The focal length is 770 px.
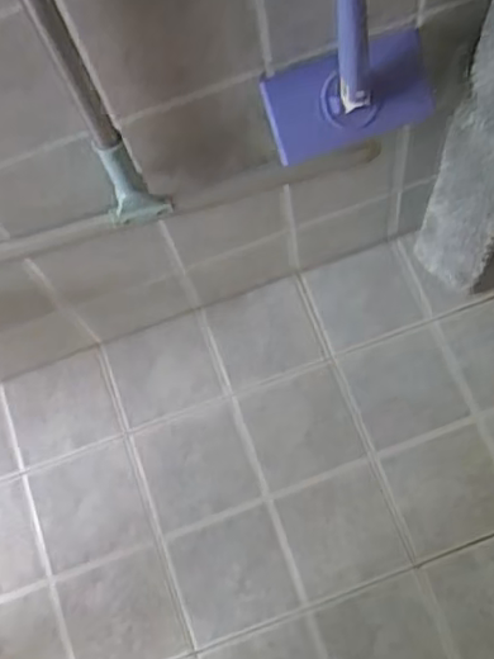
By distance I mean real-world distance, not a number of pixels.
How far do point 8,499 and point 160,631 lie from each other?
10.55 inches

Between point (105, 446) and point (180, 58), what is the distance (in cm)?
53.5

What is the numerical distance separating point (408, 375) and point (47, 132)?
22.48 inches

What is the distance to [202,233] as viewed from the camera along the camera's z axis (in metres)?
0.917

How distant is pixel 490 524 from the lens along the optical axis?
3.096 ft

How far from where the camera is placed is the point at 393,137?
920 millimetres

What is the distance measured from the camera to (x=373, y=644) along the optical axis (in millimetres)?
901

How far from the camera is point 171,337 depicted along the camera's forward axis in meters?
1.072

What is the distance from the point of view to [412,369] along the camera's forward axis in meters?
1.031

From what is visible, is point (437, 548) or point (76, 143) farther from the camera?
point (437, 548)

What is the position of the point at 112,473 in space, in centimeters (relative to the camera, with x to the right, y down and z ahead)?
(-17.6, 19.0, 101.4)

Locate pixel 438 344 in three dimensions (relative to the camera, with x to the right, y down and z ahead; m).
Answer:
(0.263, 0.021, 1.038)

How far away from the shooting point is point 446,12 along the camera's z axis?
0.744 meters

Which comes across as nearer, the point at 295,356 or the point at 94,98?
the point at 94,98

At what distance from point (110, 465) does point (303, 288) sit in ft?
1.168

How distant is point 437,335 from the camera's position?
3.418 feet

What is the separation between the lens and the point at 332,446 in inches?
39.22

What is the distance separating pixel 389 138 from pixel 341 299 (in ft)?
0.836

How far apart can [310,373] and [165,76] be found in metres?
0.471

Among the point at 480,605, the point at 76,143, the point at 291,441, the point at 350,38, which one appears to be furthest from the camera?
the point at 291,441

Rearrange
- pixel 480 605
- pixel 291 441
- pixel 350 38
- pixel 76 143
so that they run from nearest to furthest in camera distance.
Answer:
pixel 350 38
pixel 76 143
pixel 480 605
pixel 291 441

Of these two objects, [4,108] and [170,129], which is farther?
[170,129]

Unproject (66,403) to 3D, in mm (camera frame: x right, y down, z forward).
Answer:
(-242, 102, 1057)
